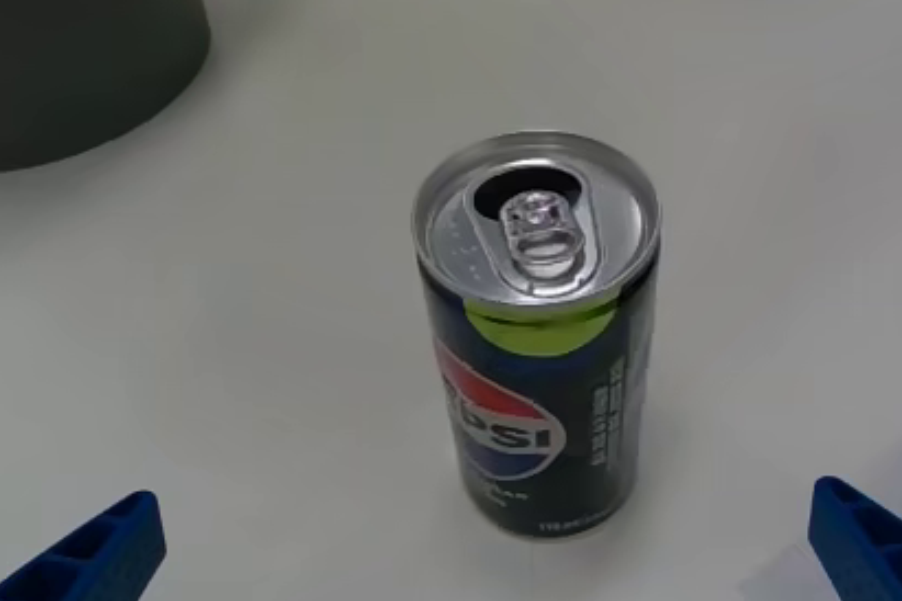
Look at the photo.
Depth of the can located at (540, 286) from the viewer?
172 mm

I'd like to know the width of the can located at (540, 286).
49 mm

